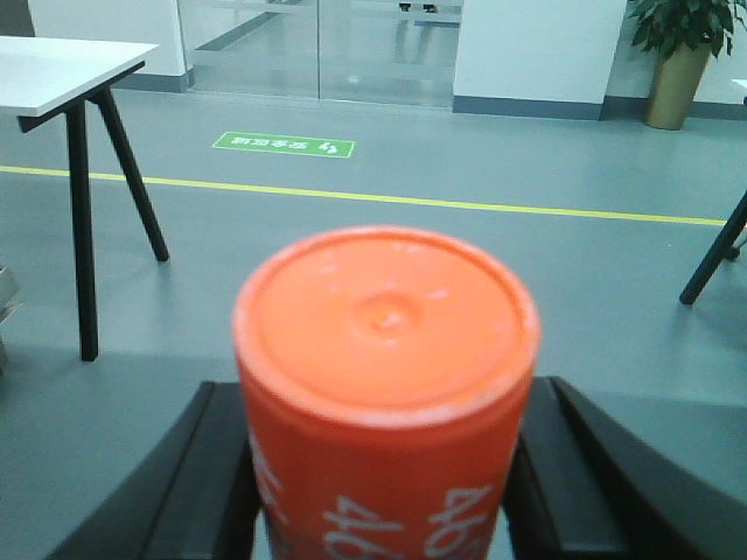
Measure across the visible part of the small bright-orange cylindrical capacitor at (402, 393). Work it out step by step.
Physical size ≈ 3.9 cm
Opposite edges: (243, 393), (528, 393)
Size in pixels = 528 - 243 = 285 px
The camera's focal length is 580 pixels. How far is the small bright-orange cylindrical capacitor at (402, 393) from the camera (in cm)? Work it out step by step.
Distance from the camera = focal length × physical size / size in pixels = 580 × 3.9 / 285 = 7.9 cm
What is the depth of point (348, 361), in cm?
7.8
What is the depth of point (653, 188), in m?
2.900
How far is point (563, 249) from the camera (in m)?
2.324
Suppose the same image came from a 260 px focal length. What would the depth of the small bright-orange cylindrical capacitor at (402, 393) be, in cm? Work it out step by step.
Distance from the camera = focal length × physical size / size in pixels = 260 × 3.9 / 285 = 3.6 cm
